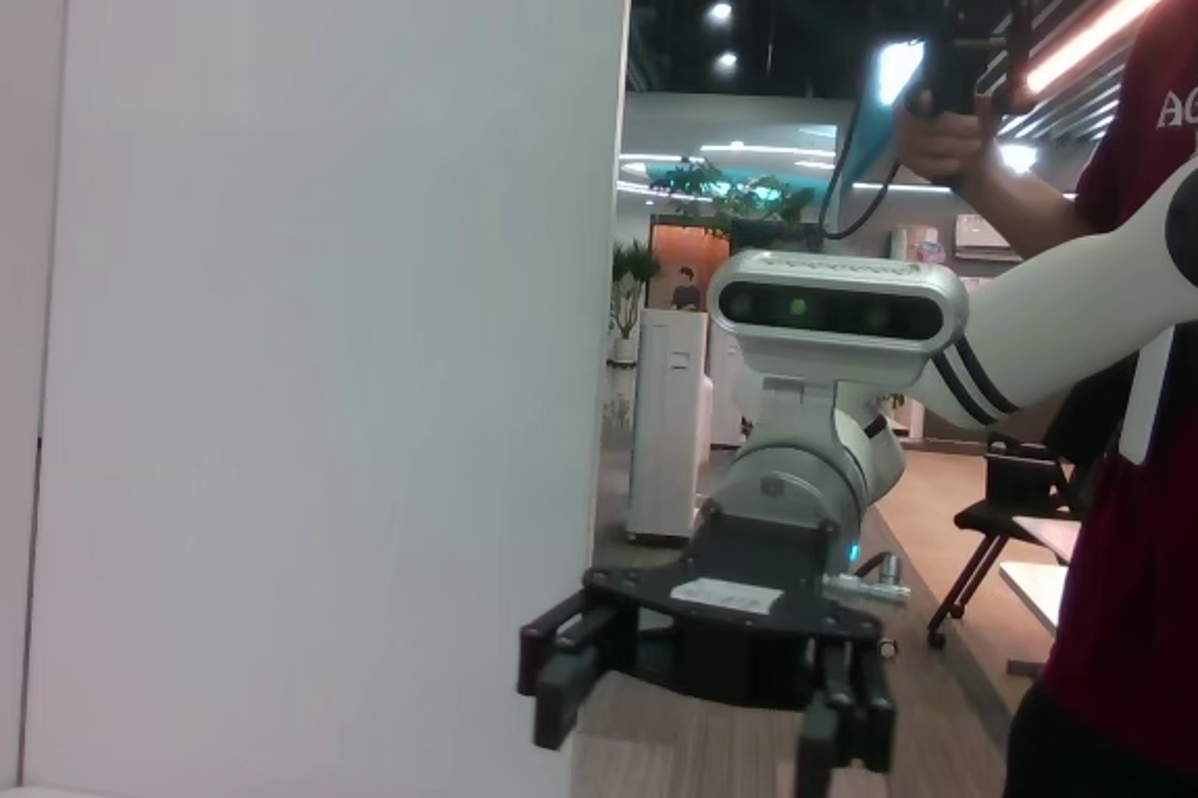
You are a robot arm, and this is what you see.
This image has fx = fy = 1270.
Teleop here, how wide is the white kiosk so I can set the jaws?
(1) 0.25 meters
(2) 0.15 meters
(1)
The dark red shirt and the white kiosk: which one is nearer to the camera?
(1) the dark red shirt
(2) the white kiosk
(1)
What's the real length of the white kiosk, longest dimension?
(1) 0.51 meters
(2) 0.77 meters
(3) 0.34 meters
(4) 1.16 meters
(2)
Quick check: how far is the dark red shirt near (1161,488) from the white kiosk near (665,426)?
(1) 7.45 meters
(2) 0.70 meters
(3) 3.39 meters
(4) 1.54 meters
(3)
